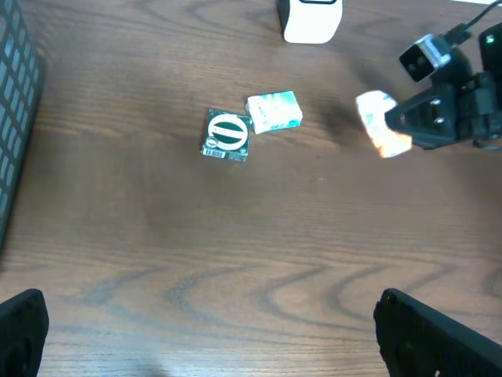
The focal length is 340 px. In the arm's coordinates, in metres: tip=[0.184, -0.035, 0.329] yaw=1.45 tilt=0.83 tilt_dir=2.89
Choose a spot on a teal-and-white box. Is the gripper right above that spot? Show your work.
Teal-and-white box: pixel (274, 110)
Spot straight below the gripper: (166, 317)
Gap right in the picture ~ 0.140 m
Gap up in the picture ~ 0.283 m
Picture right, in the arm's axes = (cos(yaw), sin(yaw)) = (cos(1.45), sin(1.45)) = (0.121, 0.993)
Picture up, in the arm's axes = (-sin(yaw), cos(yaw)) = (-0.993, 0.121)
Move = gap right * picture right + gap up * picture up = 0.140 * (0.121, 0.993) + 0.283 * (-0.993, 0.121) = (-0.264, 0.173) m
Target = tip + move = (0.184, -0.035) + (-0.264, 0.173) = (-0.080, 0.138) m
Length of the move = sqrt((-0.264)**2 + 0.173**2) = 0.316 m
Lined up (within 0.02 m)? 0.316 >= 0.02, so no
